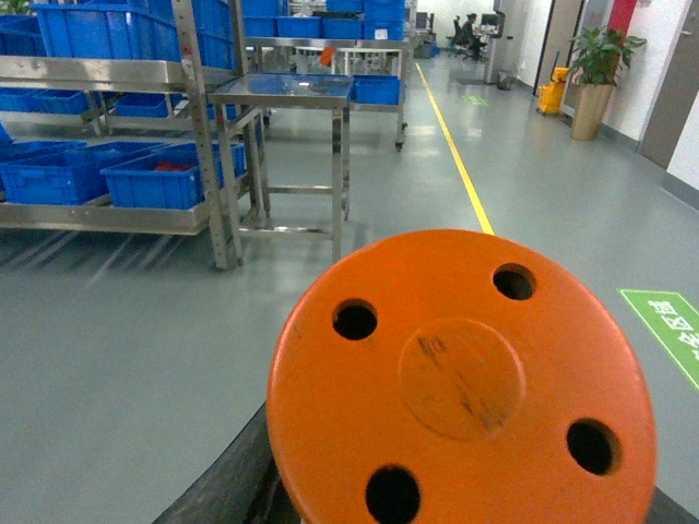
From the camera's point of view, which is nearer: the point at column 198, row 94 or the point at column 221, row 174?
the point at column 198, row 94

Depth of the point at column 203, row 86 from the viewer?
5.5 feet

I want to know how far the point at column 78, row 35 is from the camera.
4.8 feet

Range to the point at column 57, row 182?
5.9 feet

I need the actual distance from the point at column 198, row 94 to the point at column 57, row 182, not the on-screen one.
2.4 feet

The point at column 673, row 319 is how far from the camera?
6.0 feet

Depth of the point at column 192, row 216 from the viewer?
5.8 feet

